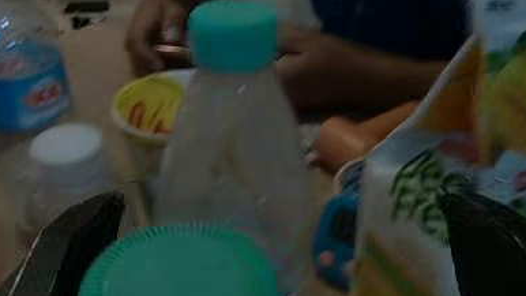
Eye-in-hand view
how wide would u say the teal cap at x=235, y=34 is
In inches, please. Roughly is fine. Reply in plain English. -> The span of the teal cap at x=235, y=34 from edge to edge is 1 inch.
